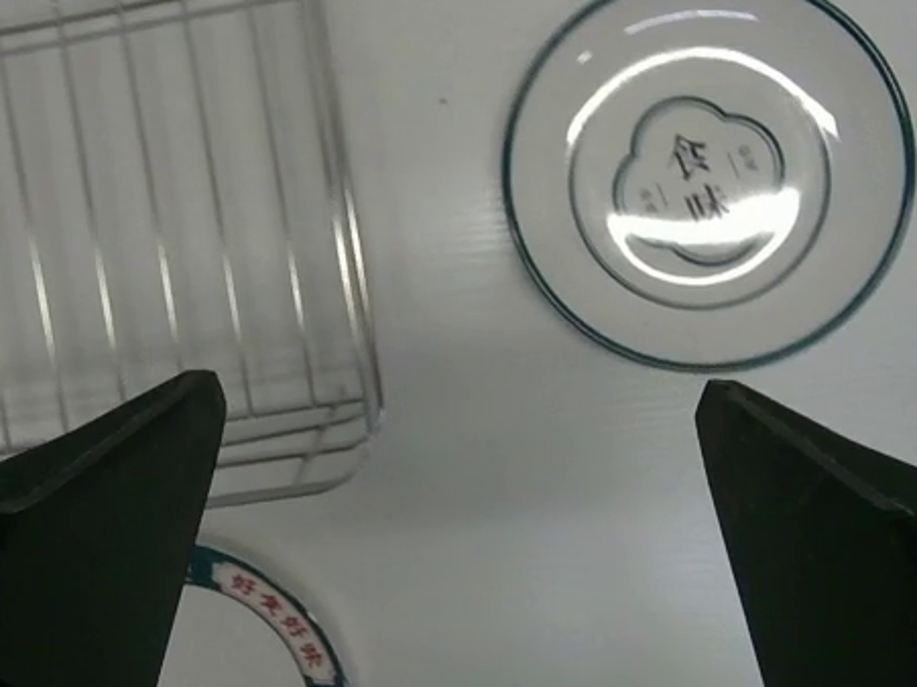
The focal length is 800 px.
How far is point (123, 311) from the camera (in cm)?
38.6
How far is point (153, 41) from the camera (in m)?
0.382
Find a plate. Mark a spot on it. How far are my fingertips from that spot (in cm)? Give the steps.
Where the fingertips would meet: pixel (453, 396), depth ≈ 14.9 cm
Plate: pixel (708, 153), depth ≈ 36.8 cm
Forward = object depth - fingertip depth = 36.8 - 14.9 = 21.9 cm
Right of the fingertips ≈ 11.3 cm
Down from the fingertips ≈ -8.0 cm
Distance = √(forward² + right² + down²) = √(21.9² + 11.3² + (-8.0)²) = 25.9 cm
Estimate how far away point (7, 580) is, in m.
0.080
